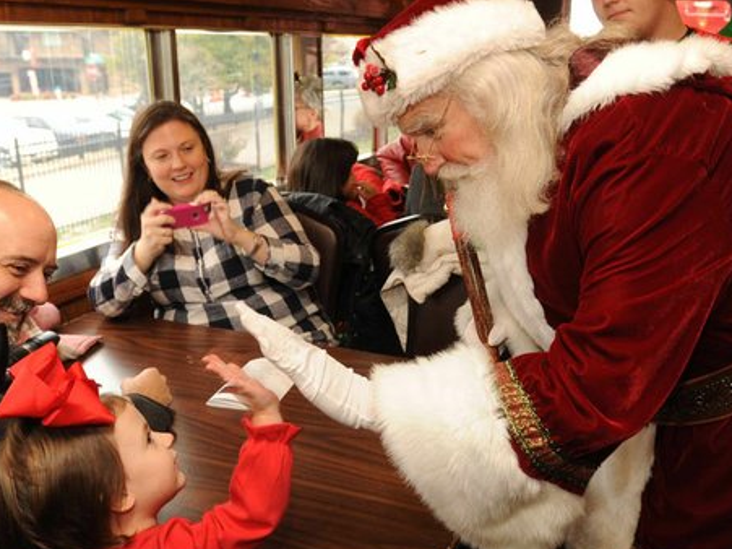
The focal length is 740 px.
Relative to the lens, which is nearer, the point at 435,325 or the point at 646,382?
the point at 646,382

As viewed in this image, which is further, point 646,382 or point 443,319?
point 443,319

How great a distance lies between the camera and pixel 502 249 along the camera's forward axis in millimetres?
1384

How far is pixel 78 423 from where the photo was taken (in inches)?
43.3

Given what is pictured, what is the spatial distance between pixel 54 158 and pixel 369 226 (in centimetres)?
141

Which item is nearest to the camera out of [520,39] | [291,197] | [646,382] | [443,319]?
[646,382]

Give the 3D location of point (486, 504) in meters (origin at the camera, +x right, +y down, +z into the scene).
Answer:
(0.19, 0.36, 1.15)

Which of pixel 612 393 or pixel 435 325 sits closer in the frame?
pixel 612 393

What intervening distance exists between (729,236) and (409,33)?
623mm

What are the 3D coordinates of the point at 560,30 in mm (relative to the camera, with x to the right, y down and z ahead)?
(347, -434, 1338)

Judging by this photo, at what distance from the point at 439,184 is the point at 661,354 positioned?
2.00ft

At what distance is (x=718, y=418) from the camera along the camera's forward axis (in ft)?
4.11

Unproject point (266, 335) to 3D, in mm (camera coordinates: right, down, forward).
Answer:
(-165, 102, 1223)

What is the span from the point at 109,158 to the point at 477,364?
278 centimetres

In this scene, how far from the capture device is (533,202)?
1.26 m

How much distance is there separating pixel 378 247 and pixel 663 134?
1.63 m

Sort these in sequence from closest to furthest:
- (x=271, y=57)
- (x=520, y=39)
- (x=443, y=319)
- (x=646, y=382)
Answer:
1. (x=646, y=382)
2. (x=520, y=39)
3. (x=443, y=319)
4. (x=271, y=57)

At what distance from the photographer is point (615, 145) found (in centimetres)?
107

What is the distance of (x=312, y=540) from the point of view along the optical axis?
4.34 ft

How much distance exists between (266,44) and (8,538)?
4.01 meters

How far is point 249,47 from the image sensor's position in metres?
4.44

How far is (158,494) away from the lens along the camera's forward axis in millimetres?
1223

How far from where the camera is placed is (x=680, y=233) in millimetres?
1017
